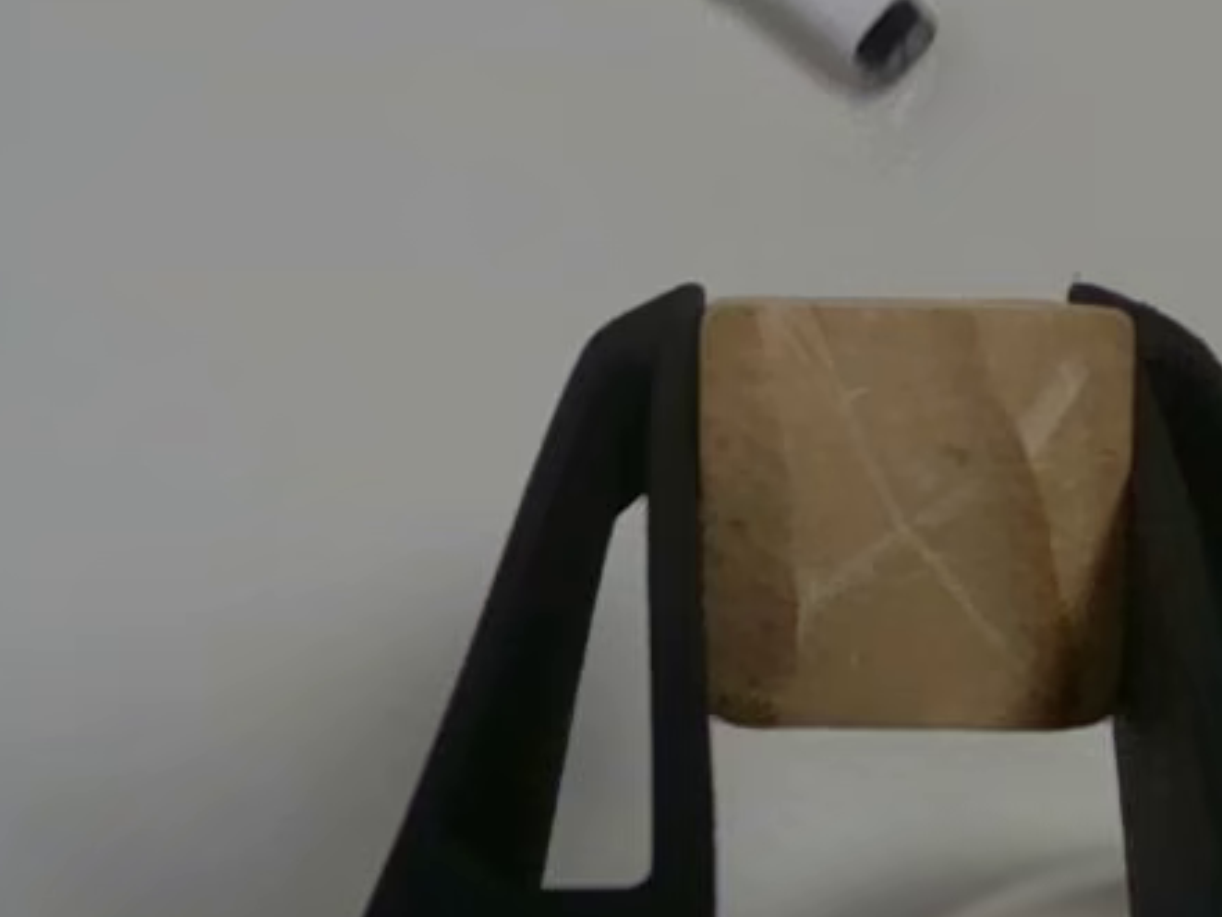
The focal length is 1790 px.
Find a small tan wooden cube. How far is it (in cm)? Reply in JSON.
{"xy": [918, 428], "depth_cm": 10.6}
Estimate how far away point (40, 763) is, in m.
0.32
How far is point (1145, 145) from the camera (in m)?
0.28
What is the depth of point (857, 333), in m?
0.11
